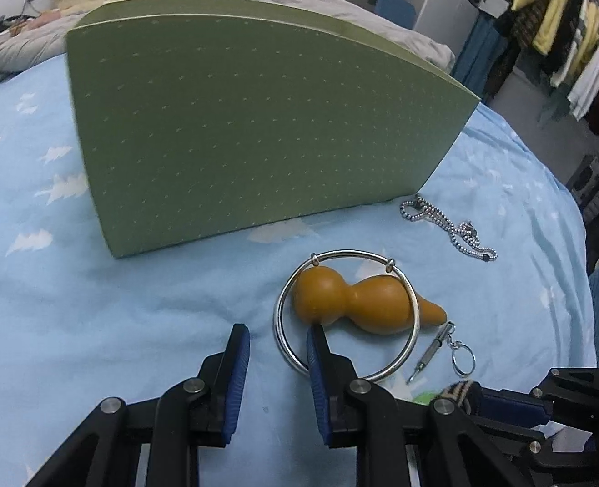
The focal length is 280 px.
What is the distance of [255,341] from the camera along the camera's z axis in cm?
11.6

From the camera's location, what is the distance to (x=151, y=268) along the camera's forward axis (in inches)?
4.78

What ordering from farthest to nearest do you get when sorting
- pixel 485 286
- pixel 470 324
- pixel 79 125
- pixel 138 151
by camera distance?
pixel 485 286, pixel 470 324, pixel 138 151, pixel 79 125

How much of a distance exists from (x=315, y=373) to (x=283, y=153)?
0.094 m

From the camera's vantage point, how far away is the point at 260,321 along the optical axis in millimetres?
122

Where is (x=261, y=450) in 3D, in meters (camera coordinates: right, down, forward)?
(-0.013, 0.080, 0.087)

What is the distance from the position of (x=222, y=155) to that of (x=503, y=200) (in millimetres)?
355

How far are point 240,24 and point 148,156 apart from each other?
57mm

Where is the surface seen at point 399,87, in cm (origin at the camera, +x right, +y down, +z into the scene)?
(5.3, -8.2, 12.4)

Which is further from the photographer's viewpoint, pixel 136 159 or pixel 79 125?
pixel 136 159

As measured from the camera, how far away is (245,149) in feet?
0.369

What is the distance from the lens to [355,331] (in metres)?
0.130

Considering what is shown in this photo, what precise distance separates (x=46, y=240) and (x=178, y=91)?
11.9 centimetres

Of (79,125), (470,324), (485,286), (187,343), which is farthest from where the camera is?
(485,286)

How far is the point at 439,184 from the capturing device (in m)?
0.258

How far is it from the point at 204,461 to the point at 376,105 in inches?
6.95

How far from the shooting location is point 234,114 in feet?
0.316

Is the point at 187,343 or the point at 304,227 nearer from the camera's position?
the point at 187,343

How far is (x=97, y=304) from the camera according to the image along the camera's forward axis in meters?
0.102

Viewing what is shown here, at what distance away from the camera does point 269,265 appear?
141 millimetres

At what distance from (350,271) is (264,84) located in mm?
102

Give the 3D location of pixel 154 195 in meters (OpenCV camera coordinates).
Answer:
(-0.059, -0.021, 0.104)

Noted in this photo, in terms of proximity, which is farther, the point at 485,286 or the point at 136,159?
the point at 485,286
